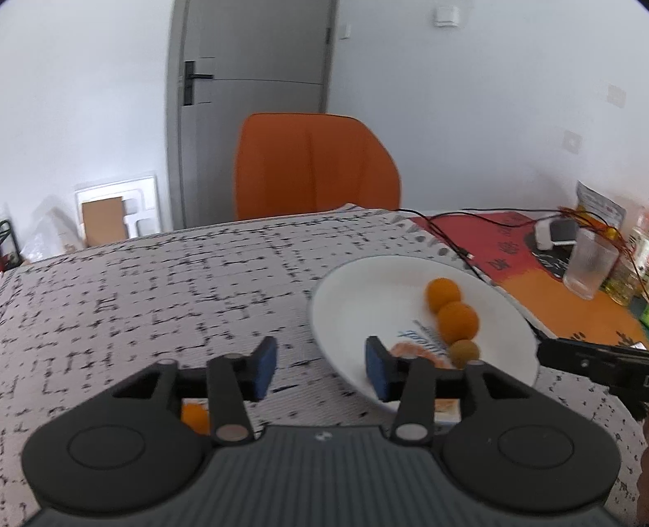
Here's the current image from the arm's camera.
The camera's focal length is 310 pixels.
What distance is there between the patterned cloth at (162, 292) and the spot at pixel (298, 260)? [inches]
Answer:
Close to 6.4 in.
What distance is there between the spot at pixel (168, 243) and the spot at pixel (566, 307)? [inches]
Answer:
Close to 23.0 in.
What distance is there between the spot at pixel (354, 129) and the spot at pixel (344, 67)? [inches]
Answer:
Close to 35.1 in.
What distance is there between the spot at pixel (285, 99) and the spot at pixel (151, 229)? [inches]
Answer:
Close to 39.8 in.
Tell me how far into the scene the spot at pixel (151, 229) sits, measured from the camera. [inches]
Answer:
Estimated at 57.2 in.
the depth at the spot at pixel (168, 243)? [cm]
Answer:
That's 38.0 cm.
